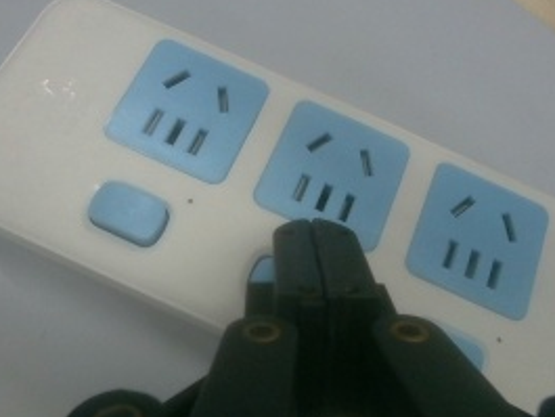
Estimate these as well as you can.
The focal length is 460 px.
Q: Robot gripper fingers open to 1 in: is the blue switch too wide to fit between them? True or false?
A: false
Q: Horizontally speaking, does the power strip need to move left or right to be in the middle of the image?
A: right
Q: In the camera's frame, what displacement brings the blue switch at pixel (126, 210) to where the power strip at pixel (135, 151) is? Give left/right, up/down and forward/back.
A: 0.0 in right, 0.6 in up, 0.2 in forward
